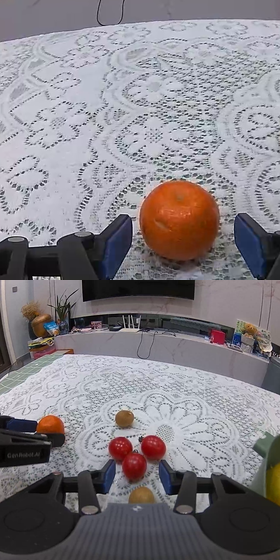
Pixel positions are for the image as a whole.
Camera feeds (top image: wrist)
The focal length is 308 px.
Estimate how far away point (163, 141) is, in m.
0.244
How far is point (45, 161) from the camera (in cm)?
23.0
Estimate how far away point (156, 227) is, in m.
0.152
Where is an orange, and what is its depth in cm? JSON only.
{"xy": [179, 221], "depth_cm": 15.0}
